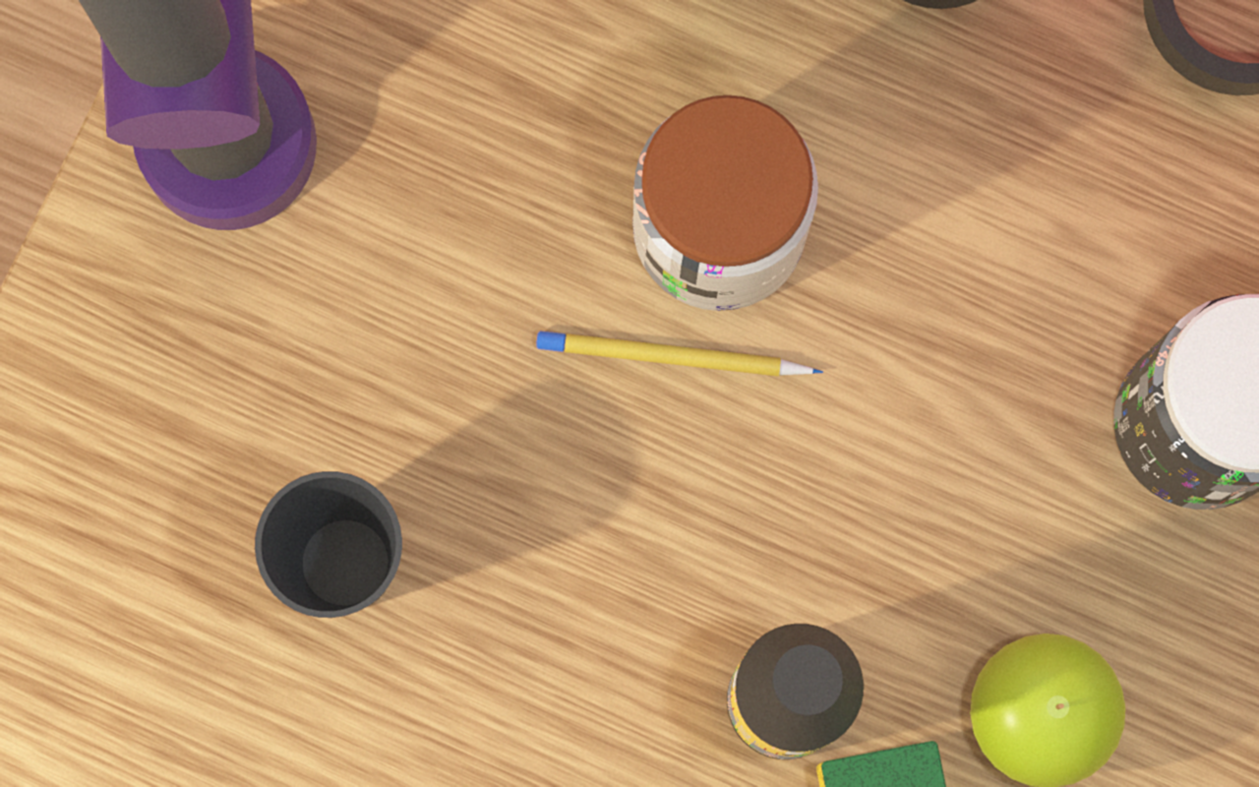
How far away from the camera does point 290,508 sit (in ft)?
4.589

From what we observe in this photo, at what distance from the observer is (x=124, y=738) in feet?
4.751

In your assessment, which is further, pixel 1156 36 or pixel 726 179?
pixel 1156 36

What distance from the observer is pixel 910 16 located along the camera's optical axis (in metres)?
1.506

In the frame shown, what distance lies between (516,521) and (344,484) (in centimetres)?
11.2

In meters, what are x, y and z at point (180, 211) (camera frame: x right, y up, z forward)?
(-0.220, 0.089, 1.461)

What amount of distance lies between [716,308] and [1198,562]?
0.268 m

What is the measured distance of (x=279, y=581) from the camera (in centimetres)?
138.8

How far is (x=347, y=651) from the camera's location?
1.455 m

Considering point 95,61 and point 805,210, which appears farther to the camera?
point 95,61

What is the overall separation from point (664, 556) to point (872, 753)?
14.3 centimetres

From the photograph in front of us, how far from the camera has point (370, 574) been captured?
4.781 ft

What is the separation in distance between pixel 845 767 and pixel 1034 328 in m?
0.243

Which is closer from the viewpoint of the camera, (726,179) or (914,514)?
(726,179)

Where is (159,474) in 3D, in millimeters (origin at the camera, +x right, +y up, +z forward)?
(-231, -40, 1468)

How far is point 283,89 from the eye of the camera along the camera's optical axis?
146.3 cm

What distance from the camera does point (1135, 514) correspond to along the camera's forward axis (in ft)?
4.815
